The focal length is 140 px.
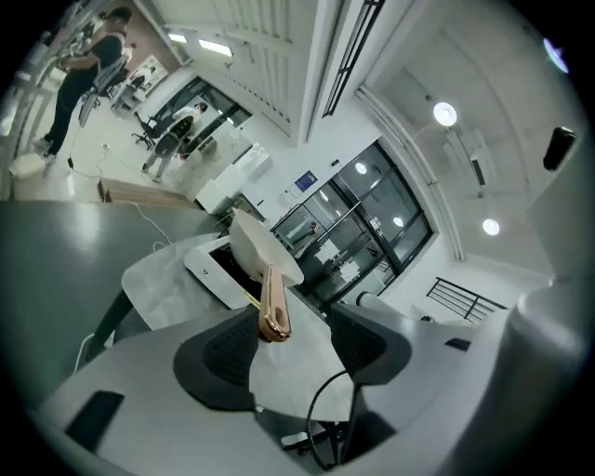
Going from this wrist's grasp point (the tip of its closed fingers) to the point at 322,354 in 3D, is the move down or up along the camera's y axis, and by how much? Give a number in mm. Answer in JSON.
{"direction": "down", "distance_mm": 451}

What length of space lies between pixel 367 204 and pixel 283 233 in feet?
7.089

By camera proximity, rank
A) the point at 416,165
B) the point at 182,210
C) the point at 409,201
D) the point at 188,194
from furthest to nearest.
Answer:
the point at 409,201 → the point at 416,165 → the point at 188,194 → the point at 182,210

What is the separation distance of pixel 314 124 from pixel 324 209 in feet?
5.740

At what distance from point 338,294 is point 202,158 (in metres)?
4.307

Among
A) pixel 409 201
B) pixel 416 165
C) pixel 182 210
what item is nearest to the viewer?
pixel 182 210

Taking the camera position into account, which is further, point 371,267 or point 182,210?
point 371,267

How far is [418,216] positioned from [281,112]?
14.534ft

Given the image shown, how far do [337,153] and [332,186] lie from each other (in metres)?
0.736

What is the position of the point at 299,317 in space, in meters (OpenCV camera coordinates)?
(0.032, 0.409, 0.662)

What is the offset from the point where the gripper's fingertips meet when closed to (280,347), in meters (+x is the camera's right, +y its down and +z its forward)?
(-0.046, 0.261, 0.232)

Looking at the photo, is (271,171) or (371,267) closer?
(271,171)

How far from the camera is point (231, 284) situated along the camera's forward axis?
28.9 cm

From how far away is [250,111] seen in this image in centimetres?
256.7

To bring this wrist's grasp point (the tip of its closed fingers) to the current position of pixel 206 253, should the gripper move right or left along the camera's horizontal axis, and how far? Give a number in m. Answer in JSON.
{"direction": "left", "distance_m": 0.204}

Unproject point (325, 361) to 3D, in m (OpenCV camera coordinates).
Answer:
(0.135, 0.517, 0.468)

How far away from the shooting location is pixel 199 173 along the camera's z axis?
7.356 feet

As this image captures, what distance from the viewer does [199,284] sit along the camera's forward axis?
10.98 inches

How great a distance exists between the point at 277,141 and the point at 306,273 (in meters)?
3.031

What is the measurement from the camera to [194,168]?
2215 millimetres

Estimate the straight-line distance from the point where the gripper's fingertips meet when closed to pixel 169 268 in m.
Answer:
0.301

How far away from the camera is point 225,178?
2.220 meters

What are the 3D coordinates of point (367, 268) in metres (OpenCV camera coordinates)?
(1.904, 0.785, 3.325)

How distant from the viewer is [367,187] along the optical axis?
309.4 cm

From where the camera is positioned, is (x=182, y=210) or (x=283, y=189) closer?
(x=182, y=210)

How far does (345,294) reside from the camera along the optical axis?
333.3 cm

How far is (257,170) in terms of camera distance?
8.046 feet
